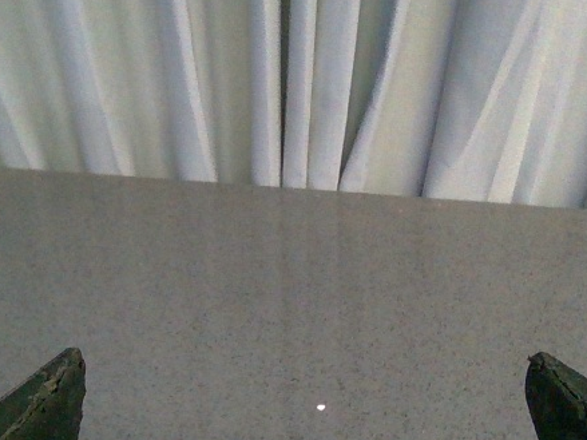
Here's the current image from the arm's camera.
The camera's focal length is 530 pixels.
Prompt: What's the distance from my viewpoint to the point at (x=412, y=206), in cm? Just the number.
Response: 64.2

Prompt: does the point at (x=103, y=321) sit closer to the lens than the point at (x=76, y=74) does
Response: Yes

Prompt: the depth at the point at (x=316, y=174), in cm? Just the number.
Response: 67.2

